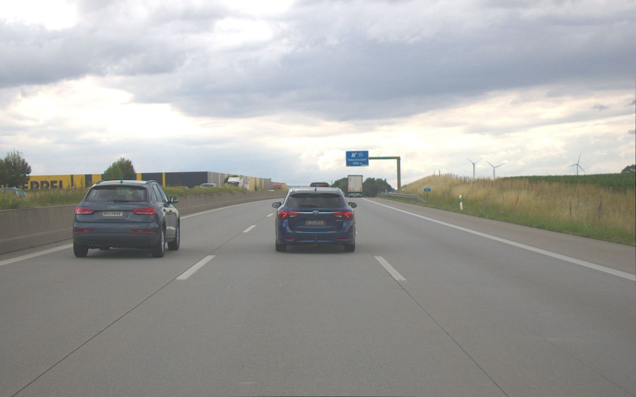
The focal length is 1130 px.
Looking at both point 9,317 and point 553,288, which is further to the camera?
point 553,288

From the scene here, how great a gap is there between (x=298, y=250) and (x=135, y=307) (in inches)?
460

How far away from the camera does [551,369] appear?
939 cm

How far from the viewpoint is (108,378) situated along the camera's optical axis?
28.9ft

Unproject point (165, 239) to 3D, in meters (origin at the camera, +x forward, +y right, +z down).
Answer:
(22.02, -2.92, 0.87)

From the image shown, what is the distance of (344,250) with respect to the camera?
25371mm

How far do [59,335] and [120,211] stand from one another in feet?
30.7

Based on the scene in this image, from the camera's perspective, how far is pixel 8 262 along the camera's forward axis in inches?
833

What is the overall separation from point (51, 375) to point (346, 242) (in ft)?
46.5

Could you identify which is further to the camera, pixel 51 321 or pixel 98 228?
pixel 98 228

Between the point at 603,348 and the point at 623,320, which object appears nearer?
the point at 603,348

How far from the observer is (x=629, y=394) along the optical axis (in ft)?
26.7

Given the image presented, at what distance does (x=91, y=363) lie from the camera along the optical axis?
9.52 m

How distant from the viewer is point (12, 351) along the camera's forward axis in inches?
398

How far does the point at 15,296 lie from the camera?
14972 millimetres

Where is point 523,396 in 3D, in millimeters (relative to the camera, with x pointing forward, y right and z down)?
(8242, 1511, 1457)

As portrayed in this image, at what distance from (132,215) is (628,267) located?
29.6 ft

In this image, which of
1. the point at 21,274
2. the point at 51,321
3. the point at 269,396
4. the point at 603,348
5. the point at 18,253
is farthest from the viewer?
the point at 18,253

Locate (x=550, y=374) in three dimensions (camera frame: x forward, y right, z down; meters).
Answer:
(9.12, 1.89, 1.43)

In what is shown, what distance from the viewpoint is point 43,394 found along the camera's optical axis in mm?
8202

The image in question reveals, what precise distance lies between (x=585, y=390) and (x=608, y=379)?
0.58 meters

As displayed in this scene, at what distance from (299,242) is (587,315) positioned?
33.5 feet

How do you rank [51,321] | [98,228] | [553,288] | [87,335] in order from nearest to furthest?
[87,335] < [51,321] < [553,288] < [98,228]
